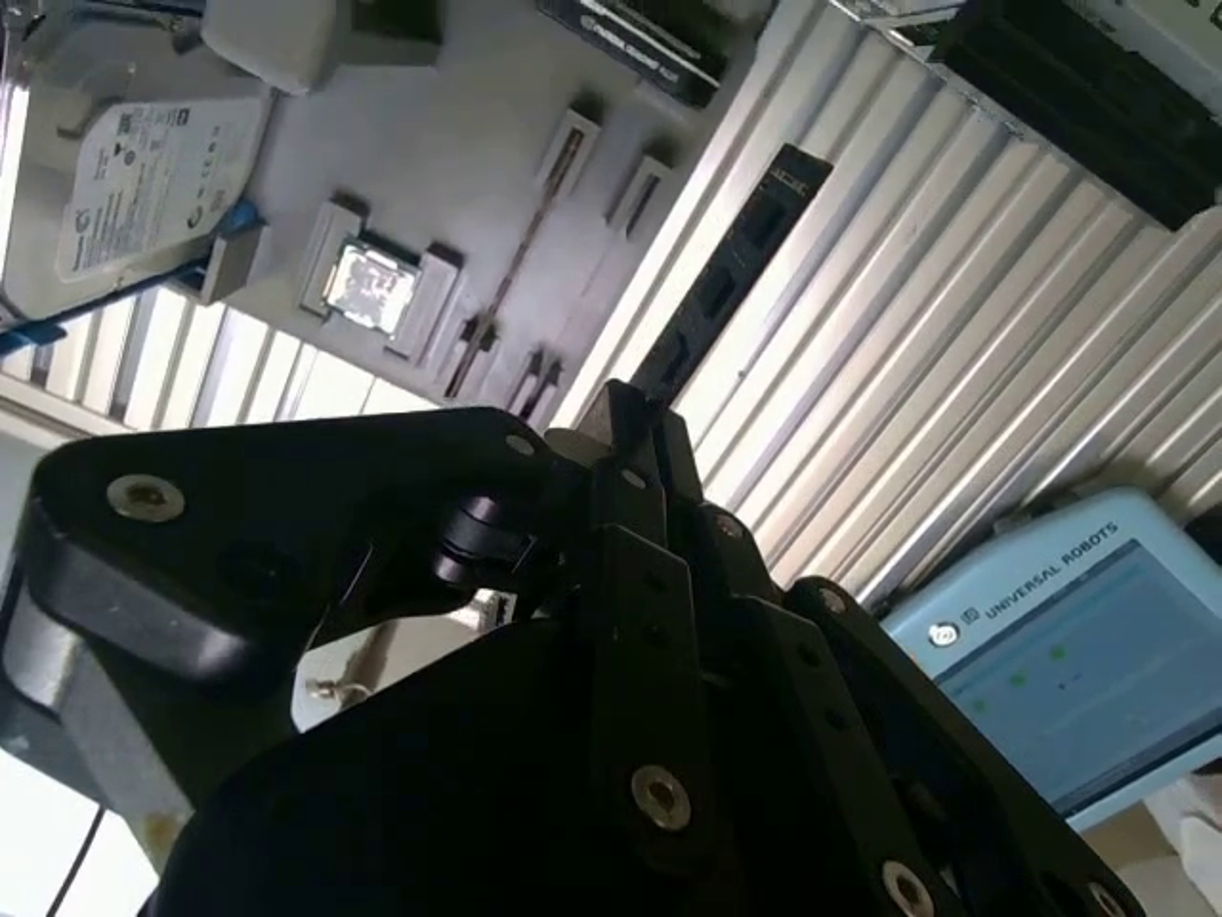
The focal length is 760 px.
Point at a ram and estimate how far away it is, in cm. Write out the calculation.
Pixel: (737, 258)
Endpoints: (649, 394), (809, 154)
Span in pixels = sqrt((809 - 649)**2 + (394 - 154)**2) = 288 px
Actual span ~ 5.3 cm
Distance = focal length * actual span / span in pixels = 760 * 5.3 / 288 = 14.0 cm
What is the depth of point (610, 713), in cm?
6.8
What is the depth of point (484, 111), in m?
0.319
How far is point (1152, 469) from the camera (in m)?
0.404
